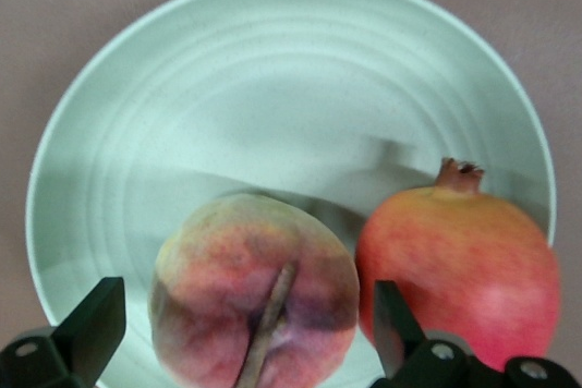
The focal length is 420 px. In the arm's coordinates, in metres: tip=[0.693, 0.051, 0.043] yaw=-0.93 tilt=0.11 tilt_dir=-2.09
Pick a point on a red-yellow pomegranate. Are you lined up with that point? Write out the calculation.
Red-yellow pomegranate: pixel (463, 269)
Where the gripper would land: (252, 289)
Error right in the picture ≈ 0.073 m
Error up in the picture ≈ 0.016 m
Picture right, in the arm's axes = (cos(yaw), sin(yaw)) = (cos(-0.93), sin(-0.93)) = (0.598, -0.802)
Picture up, in the arm's axes = (-sin(yaw), cos(yaw)) = (0.802, 0.598)
Move = error right * picture right + error up * picture up = 0.073 * (0.598, -0.802) + 0.016 * (0.802, 0.598) = (0.056, -0.049) m
Goal = tip + move = (0.693, 0.051) + (0.056, -0.049) = (0.749, 0.002) m
Length of the move = sqrt(0.056^2 + (-0.049)^2) = 0.074 m
Lined up (within 0.02 m)? 0.074 >= 0.02, so no
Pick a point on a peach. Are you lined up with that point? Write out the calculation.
Peach: pixel (253, 308)
Where the gripper would land: (252, 289)
Error right in the picture ≈ 0.000 m
Error up in the picture ≈ 0.007 m, ignoring height (the point only appears below the landing spot because of the viewpoint)
Picture right, in the arm's axes = (cos(yaw), sin(yaw)) = (cos(-0.93), sin(-0.93)) = (0.598, -0.802)
Picture up, in the arm's axes = (-sin(yaw), cos(yaw)) = (0.802, 0.598)
Move = error right * picture right + error up * picture up = 0.000 * (0.598, -0.802) + 0.007 * (0.802, 0.598) = (0.006, 0.004) m
Goal = tip + move = (0.693, 0.051) + (0.006, 0.004) = (0.699, 0.055) m
Length of the move = sqrt(0.006^2 + 0.004^2) = 0.007 m
Lined up (within 0.02 m)? 0.007 < 0.02, so yes
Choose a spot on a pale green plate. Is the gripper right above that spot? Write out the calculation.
Pale green plate: pixel (255, 58)
Where the gripper would land: (252, 289)
Error right in the picture ≈ 0.003 m
Error up in the picture ≈ 0.088 m
Picture right, in the arm's axes = (cos(yaw), sin(yaw)) = (cos(-0.93), sin(-0.93)) = (0.598, -0.802)
Picture up, in the arm's axes = (-sin(yaw), cos(yaw)) = (0.802, 0.598)
Move = error right * picture right + error up * picture up = 0.003 * (0.598, -0.802) + 0.088 * (0.802, 0.598) = (0.072, 0.050) m
Goal = tip + move = (0.693, 0.051) + (0.072, 0.050) = (0.765, 0.101) m
Length of the move = sqrt(0.072^2 + 0.050^2) = 0.088 m
Lined up (within 0.02 m)? 0.088 >= 0.02, so no
